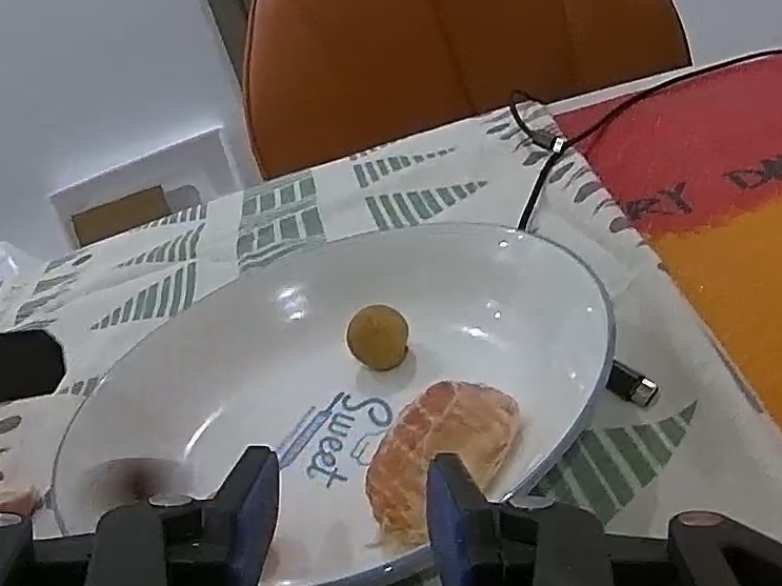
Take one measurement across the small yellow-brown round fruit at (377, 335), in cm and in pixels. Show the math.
Actual span ≈ 2.6 cm
Edge pixels: (377, 304), (377, 371)
Span in the image = 371 − 304 = 67 px
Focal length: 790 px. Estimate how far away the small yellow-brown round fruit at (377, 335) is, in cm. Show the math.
Depth = focal length × actual span / span in the image = 790 × 2.6 / 67 = 30.7 cm
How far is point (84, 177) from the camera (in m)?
1.78
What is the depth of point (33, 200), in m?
1.80
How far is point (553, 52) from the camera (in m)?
0.80
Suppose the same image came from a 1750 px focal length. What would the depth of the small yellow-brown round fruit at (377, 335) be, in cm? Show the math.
Depth = focal length × actual span / span in the image = 1750 × 2.6 / 67 = 67.9 cm
